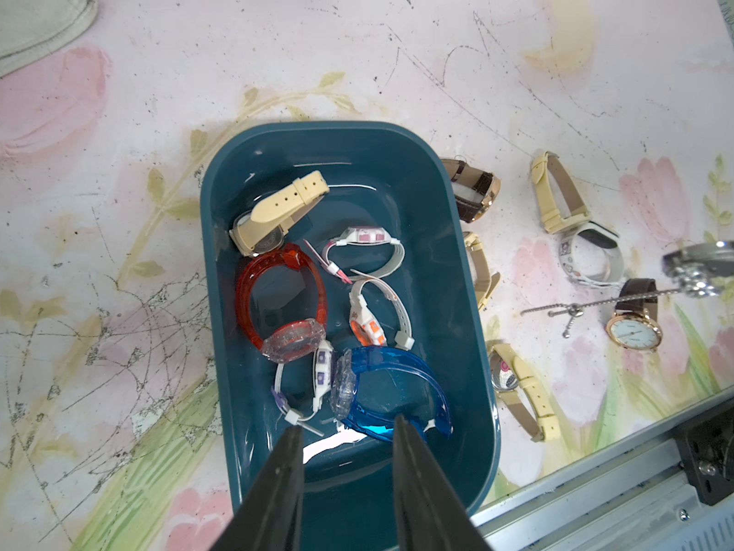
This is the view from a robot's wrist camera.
[INFO] farther from viewpoint point (648, 74) vs the storage box at pixel (439, 295): point (648, 74)
[INFO] point (302, 388) camera depth (cm): 23.1
[INFO] measured depth of point (57, 193) (cm): 20.0
[INFO] camera depth of point (298, 317) (cm): 23.7
